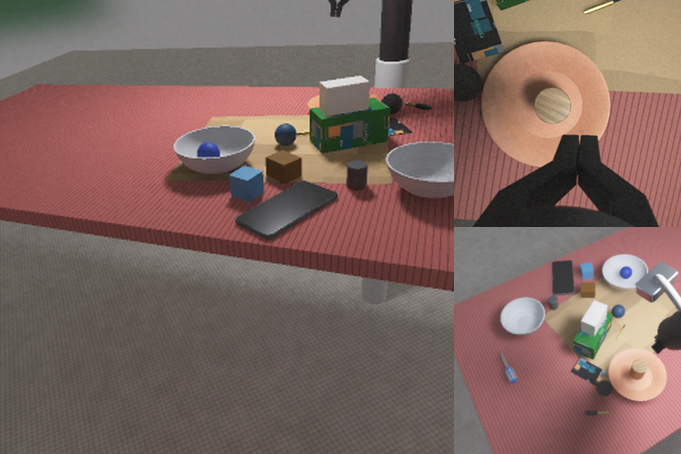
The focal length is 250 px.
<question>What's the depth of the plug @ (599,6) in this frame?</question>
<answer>Roughly 31.9 cm.</answer>
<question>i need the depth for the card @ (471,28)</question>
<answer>Roughly 32.2 cm.</answer>
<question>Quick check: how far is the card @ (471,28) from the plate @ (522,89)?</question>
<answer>Roughly 9.3 cm.</answer>
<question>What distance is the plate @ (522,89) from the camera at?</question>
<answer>Roughly 33.1 cm.</answer>
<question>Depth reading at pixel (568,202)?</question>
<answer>Roughly 35.8 cm.</answer>
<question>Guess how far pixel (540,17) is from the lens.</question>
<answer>Roughly 32.5 cm.</answer>
